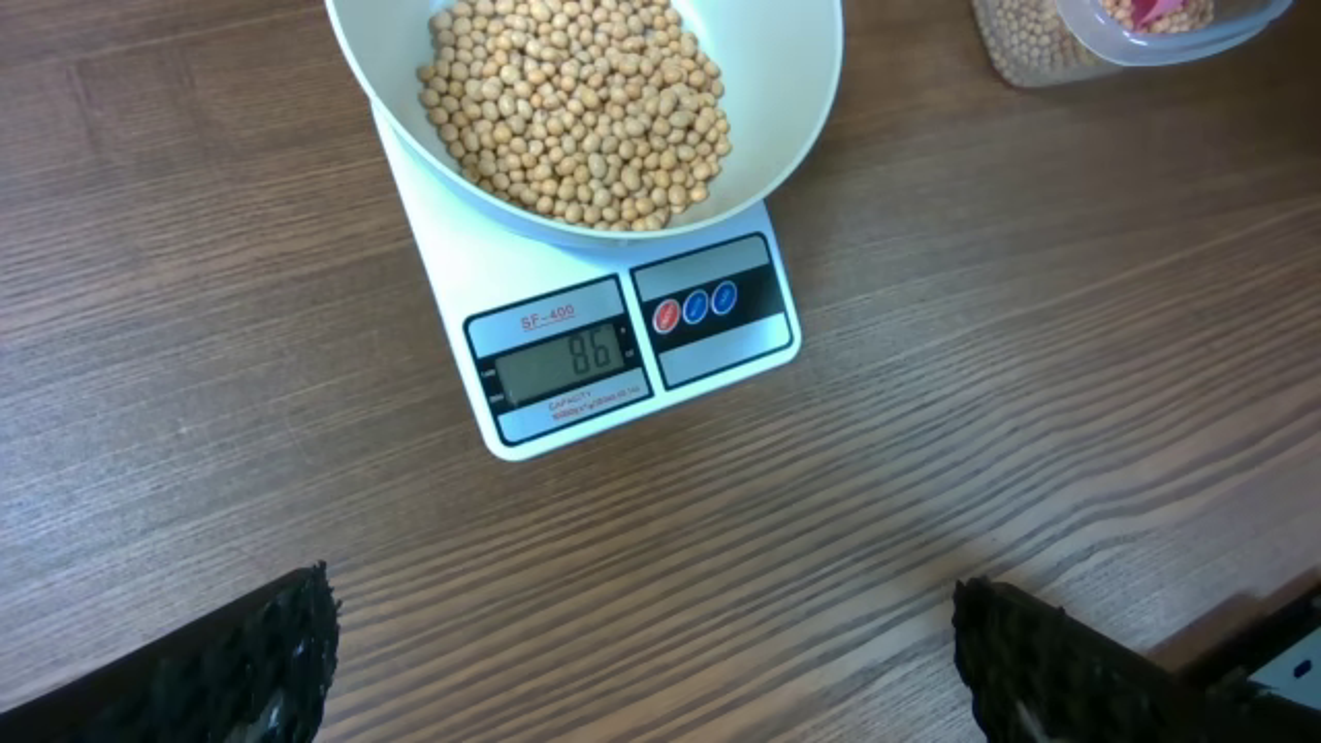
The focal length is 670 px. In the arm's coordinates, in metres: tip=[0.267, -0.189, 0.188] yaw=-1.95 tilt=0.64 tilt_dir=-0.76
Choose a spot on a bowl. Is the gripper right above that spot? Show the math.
Bowl: at (803, 141)
Going straight down, the gripper lands at: (536, 508)
Error right in the picture: about 0.078 m
Error up in the picture: about 0.129 m
Picture right, in the arm's axes = (cos(yaw), sin(yaw)) = (cos(-1.95), sin(-1.95)) = (-0.370, -0.929)
Picture up, in the arm's axes = (-sin(yaw), cos(yaw)) = (0.929, -0.370)
Move = error right * picture right + error up * picture up = 0.078 * (-0.370, -0.929) + 0.129 * (0.929, -0.370) = (0.091, -0.120) m
New position = tip + move = (0.267, -0.189) + (0.091, -0.120) = (0.358, -0.309) m
Distance to move = sqrt(0.091^2 + (-0.120)^2) = 0.151 m
Lined up (within 0.02 m)? 0.151 >= 0.02, so no
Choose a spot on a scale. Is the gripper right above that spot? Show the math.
Scale: at (723, 358)
Going straight down, the gripper lands at: (536, 508)
Error right in the picture: about 0.081 m
Error up in the picture: about 0.067 m
Picture right, in the arm's axes = (cos(yaw), sin(yaw)) = (cos(-1.95), sin(-1.95)) = (-0.370, -0.929)
Picture up, in the arm's axes = (-sin(yaw), cos(yaw)) = (0.929, -0.370)
Move = error right * picture right + error up * picture up = 0.081 * (-0.370, -0.929) + 0.067 * (0.929, -0.370) = (0.032, -0.100) m
New position = tip + move = (0.267, -0.189) + (0.032, -0.100) = (0.299, -0.289) m
Distance to move = sqrt(0.032^2 + (-0.100)^2) = 0.105 m
Lined up (within 0.02 m)? 0.105 >= 0.02, so no
